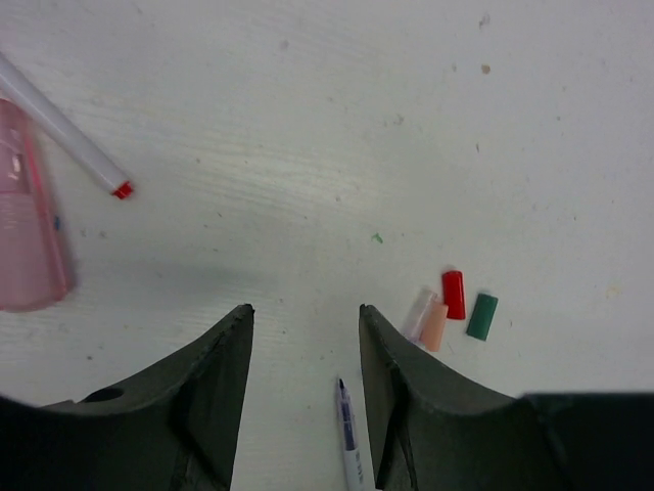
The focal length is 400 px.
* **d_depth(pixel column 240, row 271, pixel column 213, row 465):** 4.5 in
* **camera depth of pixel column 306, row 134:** 8.2 in
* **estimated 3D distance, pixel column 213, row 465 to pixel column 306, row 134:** 6.3 in
